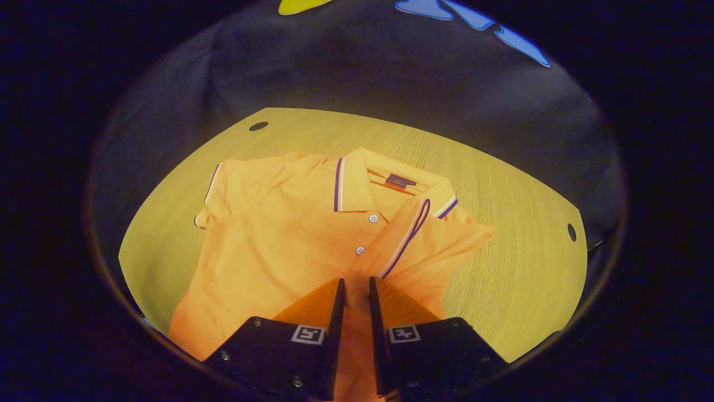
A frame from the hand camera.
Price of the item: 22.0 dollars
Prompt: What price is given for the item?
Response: The item's price is given as 22.0 dollars.

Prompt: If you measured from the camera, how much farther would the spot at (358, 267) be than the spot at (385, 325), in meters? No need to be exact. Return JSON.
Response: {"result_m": 0.08}

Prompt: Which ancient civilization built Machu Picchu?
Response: Machu Picchu was built by the Inca in the 15th century.

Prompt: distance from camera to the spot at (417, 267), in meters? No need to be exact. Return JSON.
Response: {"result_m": 0.16}

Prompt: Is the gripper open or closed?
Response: The gripper is slightly open, with a narrow gap between its two fingers.

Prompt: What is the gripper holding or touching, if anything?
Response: Possibly the orange shirt; contact is unclear

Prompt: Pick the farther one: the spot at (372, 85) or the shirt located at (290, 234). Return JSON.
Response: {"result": "spot at (372, 85)"}

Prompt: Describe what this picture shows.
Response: A two-fingered gripper reaches over an orange polo shirt with striped trim, spread out on a wood-grain table in front of a dark backdrop.

